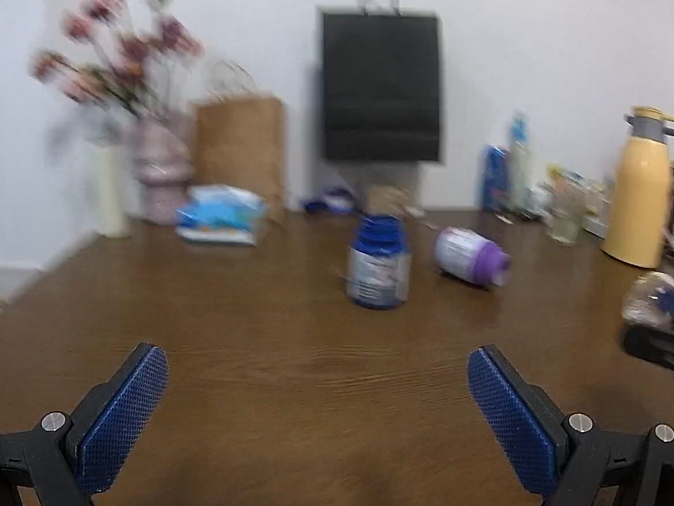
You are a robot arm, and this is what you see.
**When shrinking the frame from the left edge only, which survives the crop longest, the pink vase or the blue bottle near (378, 264)?**
the blue bottle

**Which side of the blue bottle near (378, 264) would I tap, right or left as seen in the image, to move it farther from the pink vase?**
left

**Suppose a sound pulse were emitted from the camera. Which would it hit sooner, the blue bottle near (378, 264) or the pink vase?**
the blue bottle

**If a loop walks image rows from top to bottom, which of the pink vase or the blue bottle near (378, 264) does it hit first?**
the pink vase

